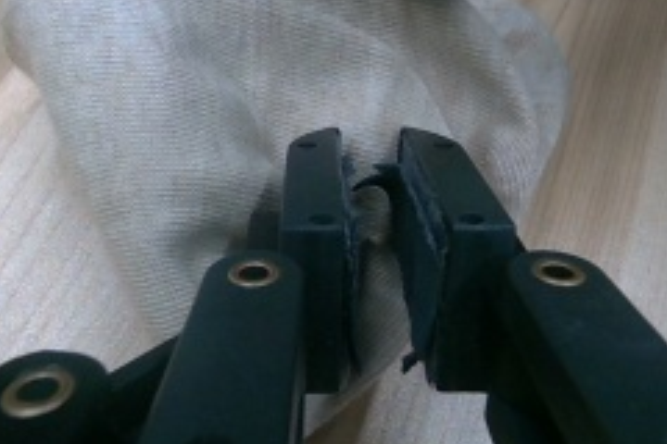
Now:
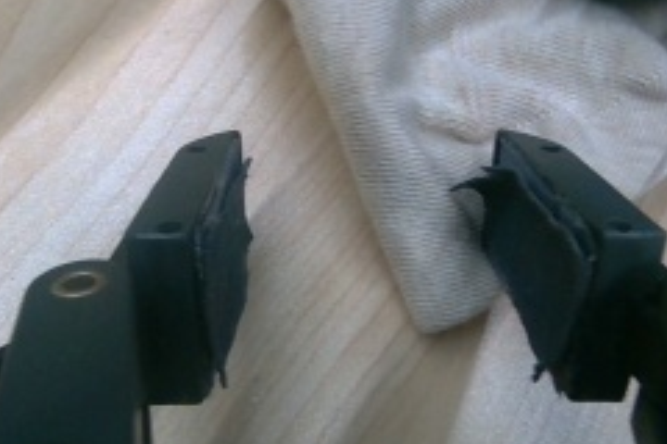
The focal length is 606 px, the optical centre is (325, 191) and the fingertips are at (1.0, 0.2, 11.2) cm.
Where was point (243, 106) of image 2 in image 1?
[41, 241]
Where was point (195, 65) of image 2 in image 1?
out of view
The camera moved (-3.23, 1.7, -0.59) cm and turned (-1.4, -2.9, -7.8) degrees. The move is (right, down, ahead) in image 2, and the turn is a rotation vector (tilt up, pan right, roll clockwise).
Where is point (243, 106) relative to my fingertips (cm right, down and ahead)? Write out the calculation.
Same point in image 1: (41, 241)
Lens distortion: small
Without the rotation = (41, 241) rotated by (1.4, 2.9, 7.8) degrees = (75, 189)
Shift in x = 75 − 243 = -168 px
Pixels from centre = 75 − 325 = -250 px
Depth = (focal length × move right − pixels from centre × move ahead) / shift = (606 × (-3.23) − (-250) × (-0.59)) / (-168) = (-1957.38 − 147.5) / (-168) = -2104.88 / (-168) = 12.5 cm
Right of the camera = (x − centre x) × depth / focal length = (243 − 325) × 12.5 / 606 = -1.7 cm
Down from the camera = (y − centre y) × depth / focal length = (106 − 191) × 12.5 / 606 = -1.8 cm
Offset = (right, down, depth) − fingertips = (-1.7, -1.8, 12.5) − (1.0, 0.2, 11.2) = (-2.7, -2.0, 1.3) cm
Is that point where the fingertips would close? no
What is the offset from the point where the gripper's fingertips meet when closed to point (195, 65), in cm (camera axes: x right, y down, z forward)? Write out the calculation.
Same point in image 1: out of view, so can't triangulate
Depth ≈ 12.6 cm
Right of the camera = (x − centre x) × depth / focal length = (195 − 325) × 12.6 / 606 = -2.7 cm
Down from the camera = (y − centre y) × depth / focal length = (65 − 191) × 12.6 / 606 = -2.6 cm
Offset = (right, down, depth) − fingertips = (-2.7, -2.6, 12.6) − (1.0, 0.2, 11.2) = (-3.7, -2.8, 1.4) cm
Is that point where the fingertips would close? no
